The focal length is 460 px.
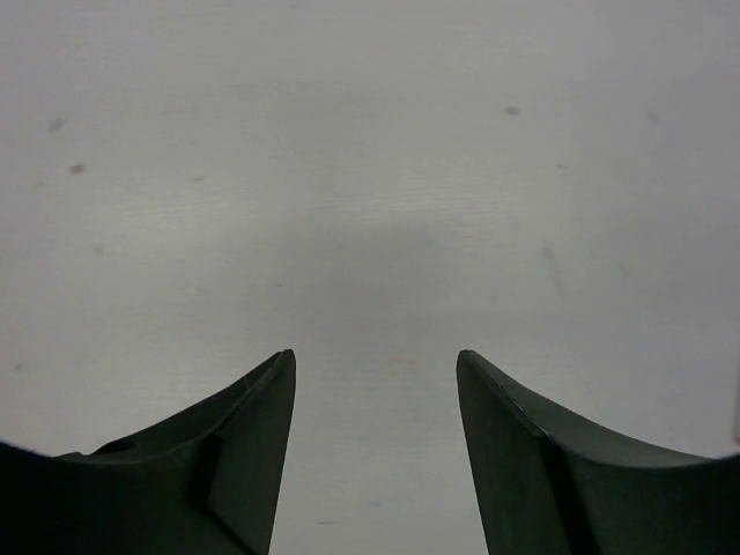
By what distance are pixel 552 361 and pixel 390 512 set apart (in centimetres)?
13.2

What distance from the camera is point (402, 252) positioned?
0.26 metres

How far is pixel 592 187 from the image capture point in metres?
0.25

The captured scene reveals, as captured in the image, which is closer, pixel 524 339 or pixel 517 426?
pixel 517 426

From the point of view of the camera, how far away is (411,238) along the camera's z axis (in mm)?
255

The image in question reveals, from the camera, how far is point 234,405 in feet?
0.31

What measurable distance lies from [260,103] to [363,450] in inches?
8.13

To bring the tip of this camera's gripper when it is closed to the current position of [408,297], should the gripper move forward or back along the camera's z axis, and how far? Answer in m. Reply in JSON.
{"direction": "forward", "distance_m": 0.109}

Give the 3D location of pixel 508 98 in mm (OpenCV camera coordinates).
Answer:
(70, -101, 245)

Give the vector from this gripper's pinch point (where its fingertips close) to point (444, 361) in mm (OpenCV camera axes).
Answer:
(39, 26, 112)

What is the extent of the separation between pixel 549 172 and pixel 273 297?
0.555 feet

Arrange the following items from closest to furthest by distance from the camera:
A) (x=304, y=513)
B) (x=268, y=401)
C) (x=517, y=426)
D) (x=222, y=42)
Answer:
(x=517, y=426), (x=268, y=401), (x=222, y=42), (x=304, y=513)

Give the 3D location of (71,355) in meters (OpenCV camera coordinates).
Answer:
(-0.184, 0.042, 0.268)

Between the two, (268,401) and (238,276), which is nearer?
(268,401)

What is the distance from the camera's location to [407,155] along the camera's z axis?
25.0 centimetres

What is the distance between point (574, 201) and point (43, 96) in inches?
11.90

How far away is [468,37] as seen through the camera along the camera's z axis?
0.795 feet

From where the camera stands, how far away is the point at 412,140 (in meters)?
0.25

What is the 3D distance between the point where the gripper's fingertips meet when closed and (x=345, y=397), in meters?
0.13

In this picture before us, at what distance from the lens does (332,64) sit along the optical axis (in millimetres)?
246

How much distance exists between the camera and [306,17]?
0.24m

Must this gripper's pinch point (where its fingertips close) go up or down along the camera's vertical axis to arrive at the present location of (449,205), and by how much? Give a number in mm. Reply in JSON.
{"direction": "up", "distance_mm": 62}

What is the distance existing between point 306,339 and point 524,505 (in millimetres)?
194

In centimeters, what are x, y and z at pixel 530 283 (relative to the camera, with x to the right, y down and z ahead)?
(8.5, -0.1, 25.5)

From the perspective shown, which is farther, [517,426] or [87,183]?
[87,183]

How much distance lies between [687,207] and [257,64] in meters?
0.25

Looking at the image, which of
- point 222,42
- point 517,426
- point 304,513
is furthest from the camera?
point 304,513
